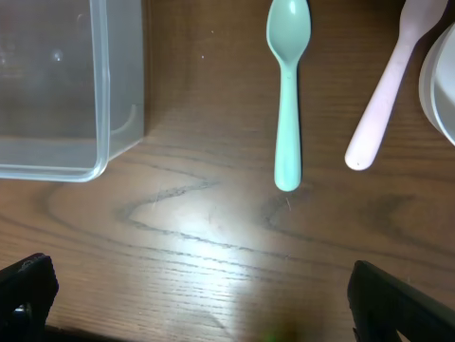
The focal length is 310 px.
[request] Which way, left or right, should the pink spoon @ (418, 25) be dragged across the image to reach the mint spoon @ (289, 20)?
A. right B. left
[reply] B
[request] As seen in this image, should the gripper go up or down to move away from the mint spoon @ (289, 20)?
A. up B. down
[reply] B
